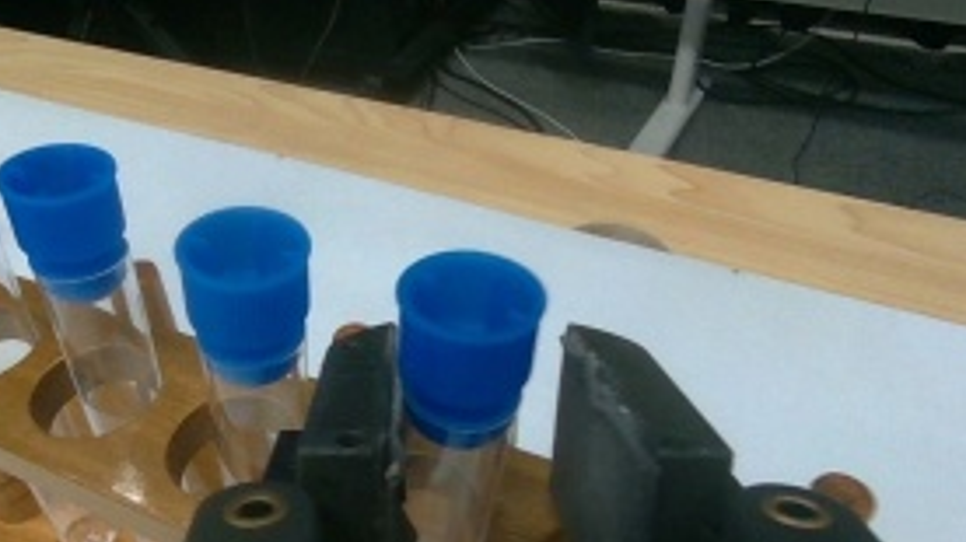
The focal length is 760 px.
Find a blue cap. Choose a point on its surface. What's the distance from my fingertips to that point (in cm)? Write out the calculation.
Where the fingertips would meet: at (464, 396), depth ≈ 11.2 cm
Blue cap: at (243, 246), depth ≈ 9.3 cm
Forward = object depth - fingertip depth = 9.3 - 11.2 = -1.9 cm
Right of the fingertips ≈ -2.8 cm
Down from the fingertips ≈ -1.9 cm
Distance = sqrt(forward^2 + right^2 + down^2) = sqrt((-1.9)^2 + (-2.8)^2 + (-1.9)^2) = 3.9 cm
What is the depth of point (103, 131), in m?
0.376
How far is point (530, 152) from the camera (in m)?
0.378
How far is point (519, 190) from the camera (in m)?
0.354
